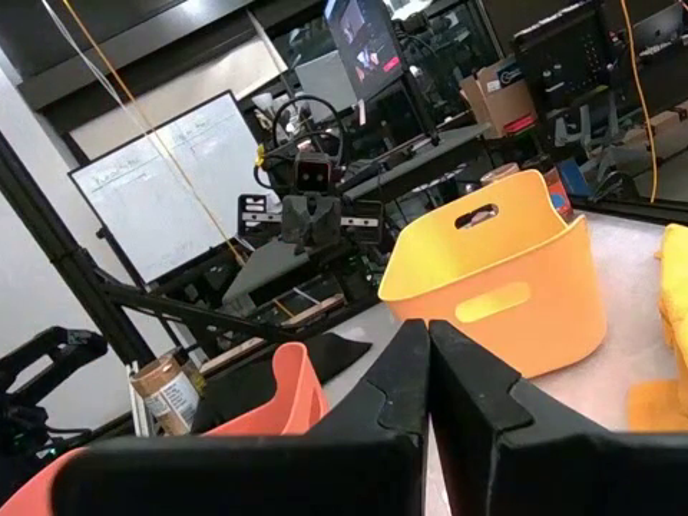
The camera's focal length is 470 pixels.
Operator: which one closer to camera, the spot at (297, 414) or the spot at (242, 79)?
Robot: The spot at (297, 414).
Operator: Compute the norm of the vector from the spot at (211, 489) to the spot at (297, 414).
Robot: approx 27.1 cm
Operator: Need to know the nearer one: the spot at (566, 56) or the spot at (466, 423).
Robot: Going with the spot at (466, 423).
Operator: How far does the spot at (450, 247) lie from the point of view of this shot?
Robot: Close to 57.1 cm.
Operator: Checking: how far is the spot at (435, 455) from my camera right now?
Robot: 36.9 cm from the camera.
